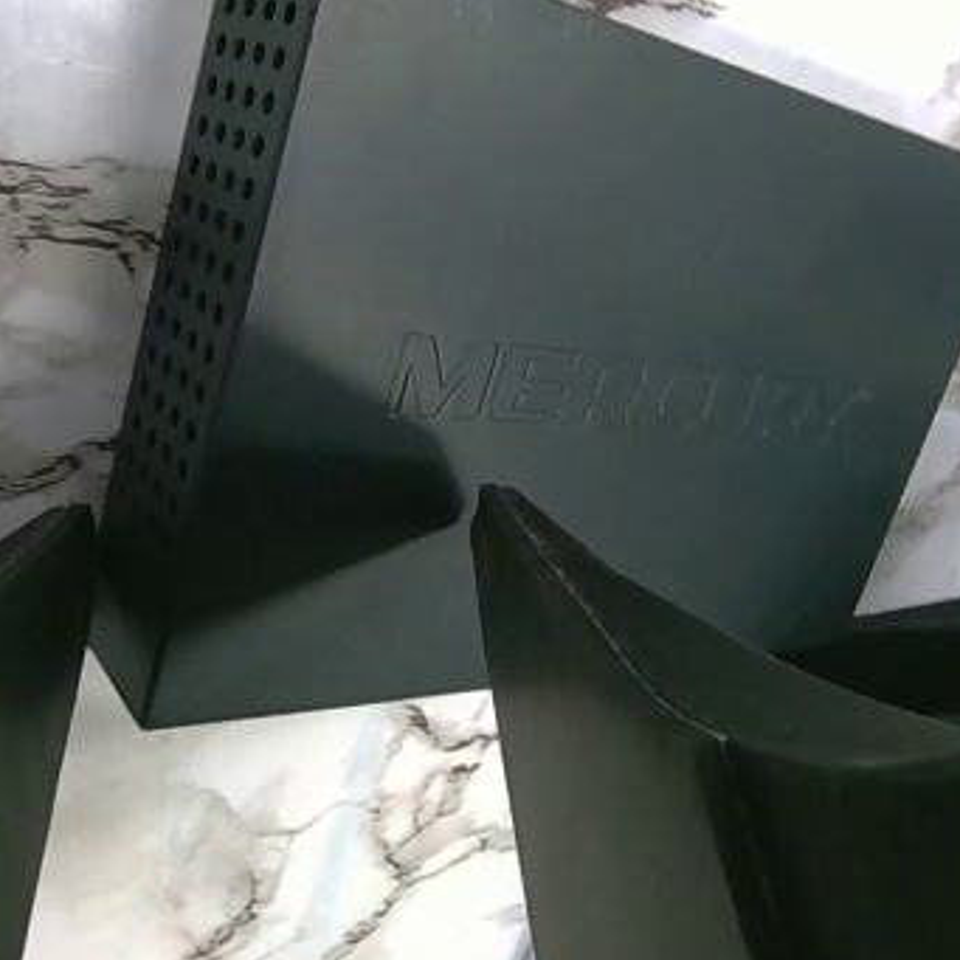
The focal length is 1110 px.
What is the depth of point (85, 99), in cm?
13.3
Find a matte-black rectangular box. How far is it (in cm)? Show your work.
Pixel: (502, 237)
Opposite edges: (398, 695), (638, 31)
Apparent size = √((638 − 398)² + (695 − 31)²) = 706 px
Actual size ≈ 9.8 cm
Depth = focal length × actual size / apparent size = 1110 × 9.8 / 706 = 15.4 cm
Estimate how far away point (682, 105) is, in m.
0.149
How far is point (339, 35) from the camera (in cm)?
12.0
